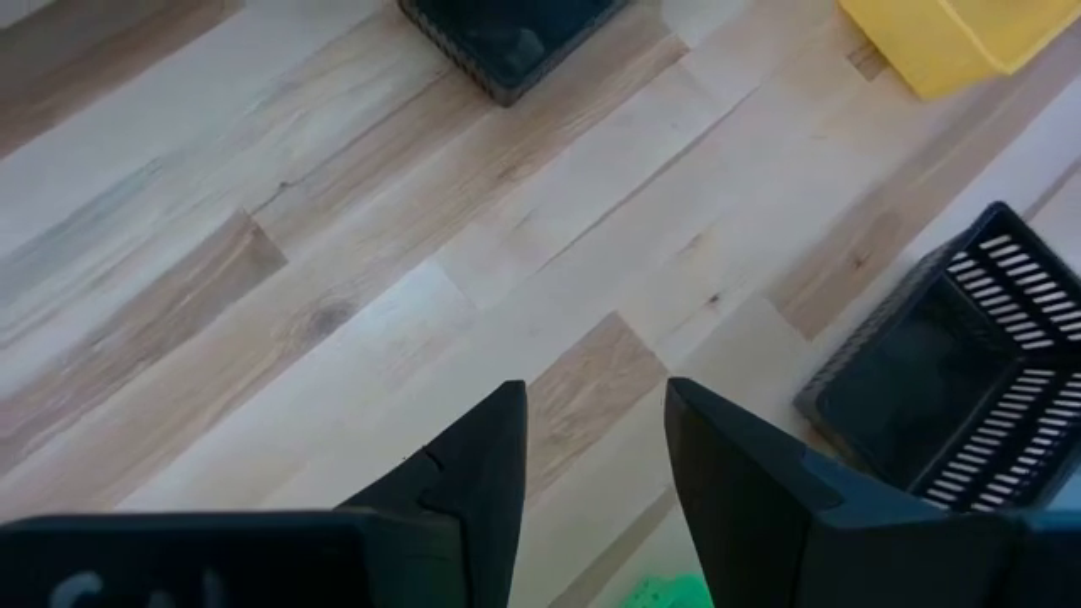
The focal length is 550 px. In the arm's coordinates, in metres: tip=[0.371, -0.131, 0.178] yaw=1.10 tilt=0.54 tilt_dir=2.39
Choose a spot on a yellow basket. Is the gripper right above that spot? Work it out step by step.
Yellow basket: pixel (955, 43)
Where the gripper would land: (509, 405)
Error right in the picture ≈ 0.241 m
Error up in the picture ≈ 0.198 m
Picture right, in the arm's axes = (cos(yaw), sin(yaw)) = (cos(1.10), sin(1.10)) = (0.454, 0.891)
Picture up, in the arm's axes = (-sin(yaw), cos(yaw)) = (-0.891, 0.454)
Move = error right · picture right + error up · picture up = 0.241 · (0.454, 0.891) + 0.198 · (-0.891, 0.454) = (-0.067, 0.305) m
Goal = tip + move = (0.371, -0.131) + (-0.067, 0.305) = (0.304, 0.174) m
Length of the move = √((-0.067)² + 0.305²) = 0.312 m
Lined up (within 0.02 m)? 0.312 ≥ 0.02, so no
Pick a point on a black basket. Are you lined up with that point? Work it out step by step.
Black basket: pixel (943, 396)
Where the gripper would land: (509, 405)
Error right in the picture ≈ 0.255 m
Error up in the picture ≈ 0.004 m
Picture right, in the arm's axes = (cos(yaw), sin(yaw)) = (cos(1.10), sin(1.10)) = (0.454, 0.891)
Picture up, in the arm's axes = (-sin(yaw), cos(yaw)) = (-0.891, 0.454)
Move = error right · picture right + error up · picture up = 0.255 · (0.454, 0.891) + 0.004 · (-0.891, 0.454) = (0.112, 0.229) m
Goal = tip + move = (0.371, -0.131) + (0.112, 0.229) = (0.483, 0.098) m
Length of the move = √(0.112² + 0.229²) = 0.255 m
Lined up (within 0.02 m)? 0.255 ≥ 0.02, so no
